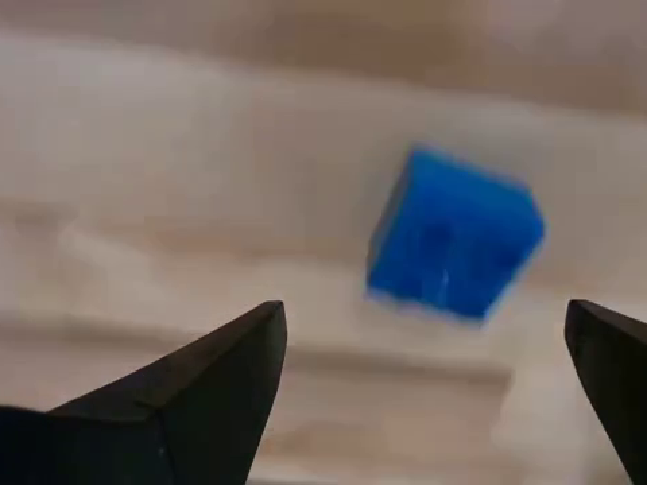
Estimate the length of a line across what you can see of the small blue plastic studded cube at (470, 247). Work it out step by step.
Actual size ≈ 3.8 cm
Opposite edges: (383, 214), (522, 267)
Apparent size = √((522 − 383)² + (267 − 214)²) = 149 px
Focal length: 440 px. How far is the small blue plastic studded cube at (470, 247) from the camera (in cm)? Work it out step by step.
Depth = focal length × actual size / apparent size = 440 × 3.8 / 149 = 11.2 cm
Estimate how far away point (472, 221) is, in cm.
10.1
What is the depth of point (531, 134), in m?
0.107
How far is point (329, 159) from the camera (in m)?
0.112
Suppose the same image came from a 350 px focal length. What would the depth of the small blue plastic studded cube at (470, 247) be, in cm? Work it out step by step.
Depth = focal length × actual size / apparent size = 350 × 3.8 / 149 = 8.9 cm
